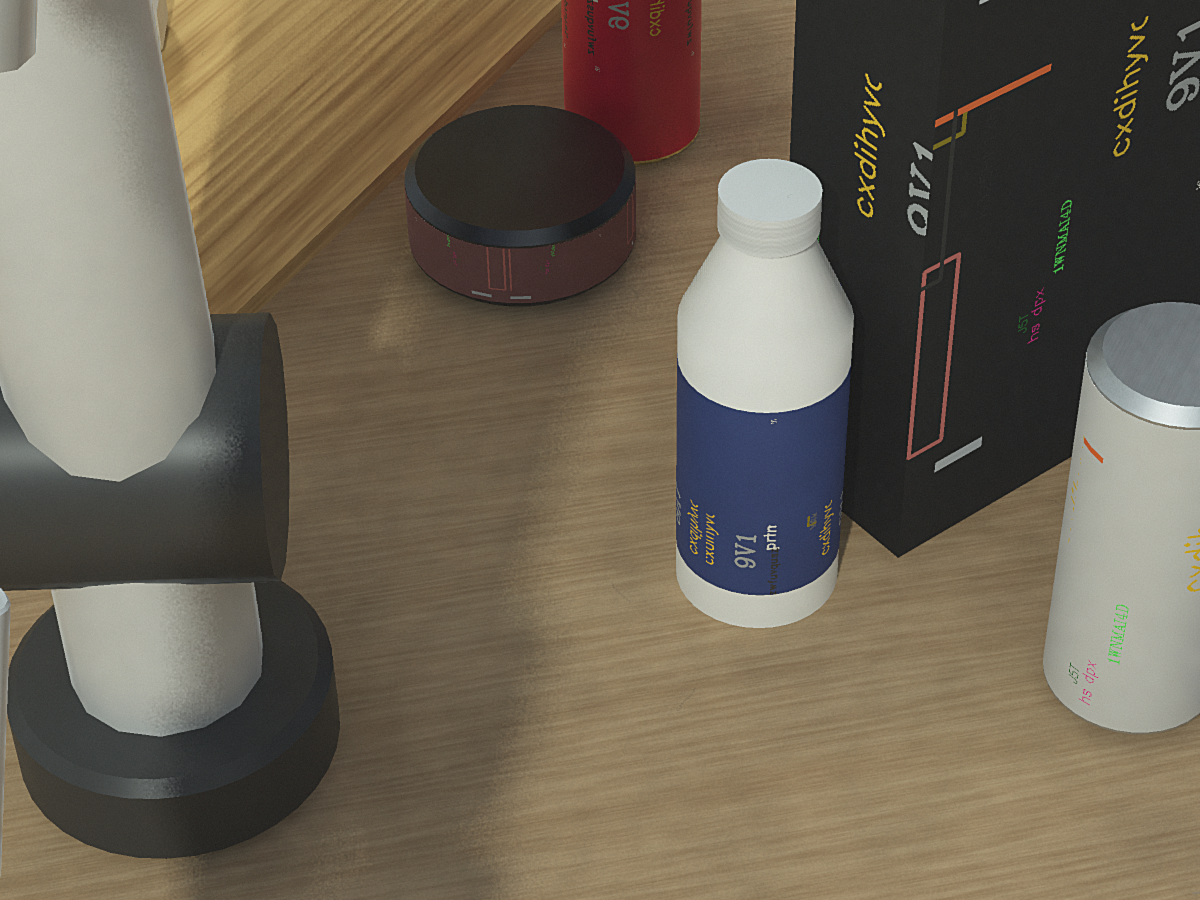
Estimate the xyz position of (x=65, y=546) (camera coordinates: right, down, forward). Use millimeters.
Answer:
(-143, 26, 716)

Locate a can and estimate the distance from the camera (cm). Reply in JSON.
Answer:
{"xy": [1132, 530], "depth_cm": 76.2}

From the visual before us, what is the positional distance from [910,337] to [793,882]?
169 mm

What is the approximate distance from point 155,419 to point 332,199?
33.1 centimetres

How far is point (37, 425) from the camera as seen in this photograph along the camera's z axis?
698 mm

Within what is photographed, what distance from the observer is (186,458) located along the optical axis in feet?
2.322

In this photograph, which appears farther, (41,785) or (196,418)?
(41,785)

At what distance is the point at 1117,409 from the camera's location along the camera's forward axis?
29.13 inches

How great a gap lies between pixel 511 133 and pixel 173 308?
0.342 meters

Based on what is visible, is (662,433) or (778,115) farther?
(778,115)

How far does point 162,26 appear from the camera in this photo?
1.085 m

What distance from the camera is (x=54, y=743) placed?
780 mm

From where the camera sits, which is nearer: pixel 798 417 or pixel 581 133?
pixel 798 417

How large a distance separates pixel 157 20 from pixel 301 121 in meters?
0.077

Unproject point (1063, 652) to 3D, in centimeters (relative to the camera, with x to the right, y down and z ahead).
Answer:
(14.1, 6.1, 81.4)

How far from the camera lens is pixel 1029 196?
811 mm

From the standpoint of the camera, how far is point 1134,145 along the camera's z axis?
32.75 inches

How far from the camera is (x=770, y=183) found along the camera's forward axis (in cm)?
77.5
